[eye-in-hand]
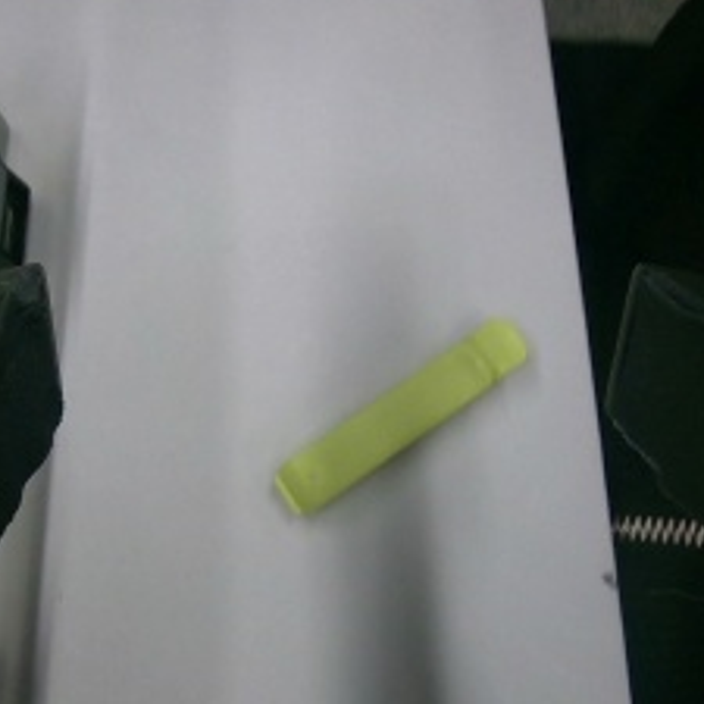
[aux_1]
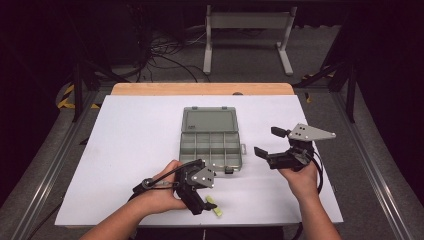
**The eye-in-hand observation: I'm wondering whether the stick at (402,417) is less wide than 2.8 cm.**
Yes

